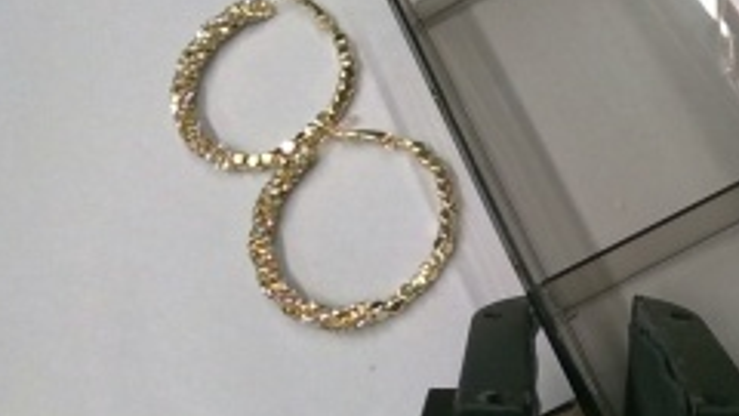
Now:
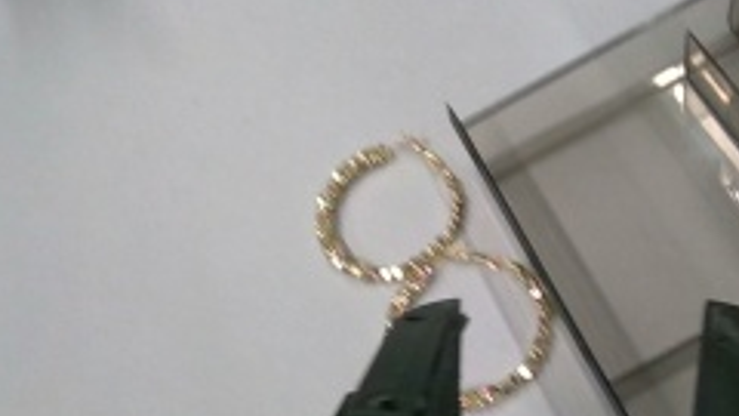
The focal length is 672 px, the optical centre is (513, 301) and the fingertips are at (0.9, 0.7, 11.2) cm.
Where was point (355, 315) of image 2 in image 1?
[215, 215]
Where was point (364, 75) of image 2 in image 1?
out of view
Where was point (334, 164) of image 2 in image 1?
[202, 22]
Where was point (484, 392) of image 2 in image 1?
[368, 309]
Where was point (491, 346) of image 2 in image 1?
[380, 248]
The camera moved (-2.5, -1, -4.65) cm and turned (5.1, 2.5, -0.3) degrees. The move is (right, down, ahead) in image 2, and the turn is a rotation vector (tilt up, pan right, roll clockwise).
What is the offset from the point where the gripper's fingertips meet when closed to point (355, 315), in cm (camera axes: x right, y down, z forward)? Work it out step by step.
In image 1: (215, 215)
Lens distortion: small
With the camera's turn undone = (215, 215) rotated by (-5.1, -2.5, 0.3) degrees = (182, 272)
Parallax in x = 182 - 355 = -173 px
Pixels from centre = 182 - 513 = -331 px
Depth = (focal length * move right - pixels from centre * move ahead) / parallax = (672 * (-2.5) - (-331) * (-4.65)) / (-173) = (-1680 - 1539.15) / (-173) = -3219.15 / (-173) = 18.6 cm
Right of the camera = (x - centre x) * depth / focal length = (355 - 513) * 18.6 / 672 = -4.4 cm
Down from the camera = (y - centre y) * depth / focal length = (315 - 301) * 18.6 / 672 = 0.4 cm
From the fingertips = (right, down, depth) - fingertips = (-4.4, 0.4, 18.6) - (0.9, 0.7, 11.2) = (-5.3, -0.3, 7.4) cm
Between the fingers? no
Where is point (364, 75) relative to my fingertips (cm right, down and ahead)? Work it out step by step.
In image 1: out of view, so can't triangulate
Depth by eye ≈ 21.5 cm
Right of the camera = (x - centre x) * depth / focal length = (364 - 513) * 21.5 / 672 = -4.8 cm
Down from the camera = (y - centre y) * depth / focal length = (75 - 301) * 21.5 / 672 = -7.2 cm
From the fingertips = (right, down, depth) - fingertips = (-4.8, -7.2, 21.5) - (0.9, 0.7, 11.2) = (-5.7, -7.9, 10.3) cm
Between the fingers? no
